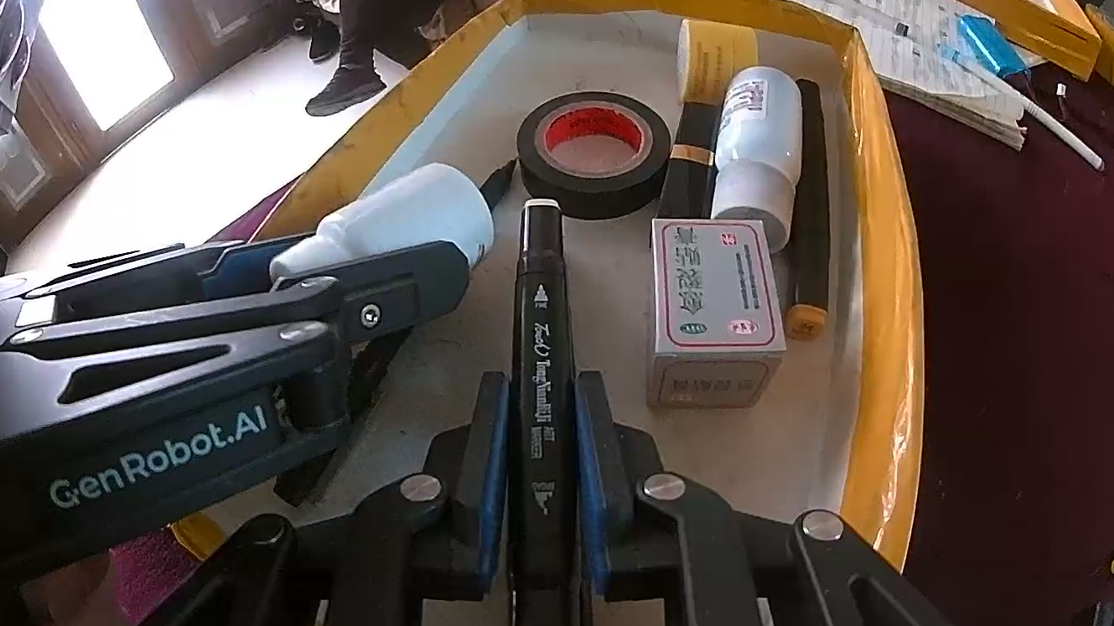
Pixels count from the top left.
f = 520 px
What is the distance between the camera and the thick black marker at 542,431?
107 millimeters
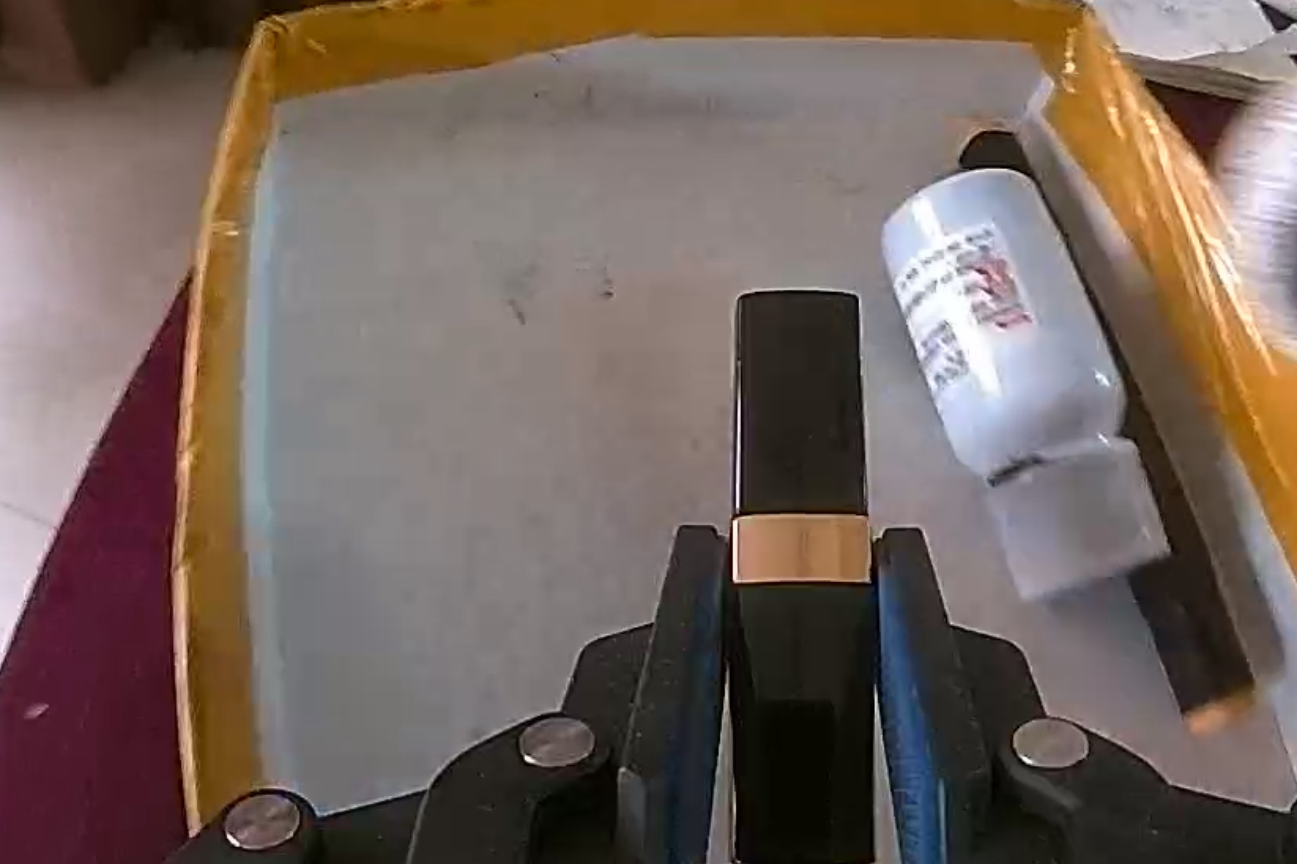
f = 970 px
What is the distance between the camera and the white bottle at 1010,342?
167 millimeters
